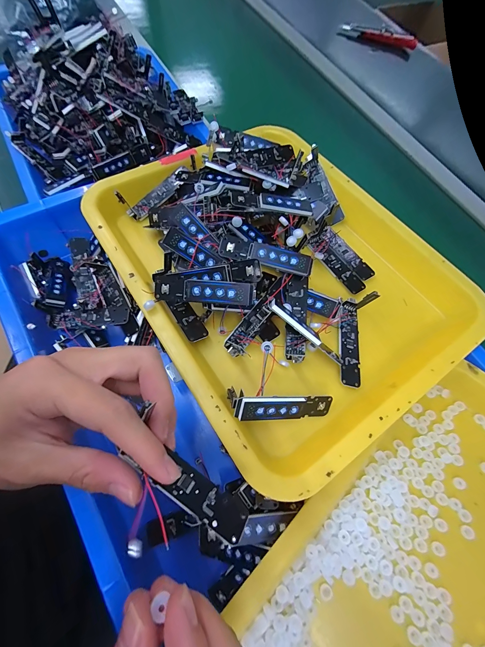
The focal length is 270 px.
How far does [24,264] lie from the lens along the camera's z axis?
1.015 feet

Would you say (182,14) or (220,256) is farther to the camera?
(182,14)

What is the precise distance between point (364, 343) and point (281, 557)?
176 millimetres

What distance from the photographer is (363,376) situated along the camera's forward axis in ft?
0.761

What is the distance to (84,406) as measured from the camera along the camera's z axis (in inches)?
5.00

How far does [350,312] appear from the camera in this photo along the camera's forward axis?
0.833 ft

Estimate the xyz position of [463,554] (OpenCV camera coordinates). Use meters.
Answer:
(0.166, 0.173, 0.205)

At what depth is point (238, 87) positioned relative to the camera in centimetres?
141.7

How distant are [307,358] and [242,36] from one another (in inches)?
61.73

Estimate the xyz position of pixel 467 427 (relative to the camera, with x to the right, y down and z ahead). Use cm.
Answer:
(20.7, 9.6, 25.2)

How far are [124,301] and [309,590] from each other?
283 mm

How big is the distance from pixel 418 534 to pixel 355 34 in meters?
1.001

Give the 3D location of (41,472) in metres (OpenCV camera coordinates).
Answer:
(-0.097, 0.072, 0.131)

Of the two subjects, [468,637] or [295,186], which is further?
[295,186]

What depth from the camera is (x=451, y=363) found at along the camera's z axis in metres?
0.215

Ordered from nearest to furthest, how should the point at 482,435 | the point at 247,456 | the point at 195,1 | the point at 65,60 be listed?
the point at 247,456 → the point at 482,435 → the point at 65,60 → the point at 195,1

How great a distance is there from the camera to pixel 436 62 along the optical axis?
67.0 cm

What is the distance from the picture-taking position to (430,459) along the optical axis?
0.238 metres

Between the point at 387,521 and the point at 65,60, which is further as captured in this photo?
the point at 65,60

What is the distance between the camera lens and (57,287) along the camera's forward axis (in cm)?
29.2

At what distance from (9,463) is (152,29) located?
1.967 m

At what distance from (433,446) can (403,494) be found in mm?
53

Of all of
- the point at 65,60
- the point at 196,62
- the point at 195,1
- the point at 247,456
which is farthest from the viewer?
the point at 196,62
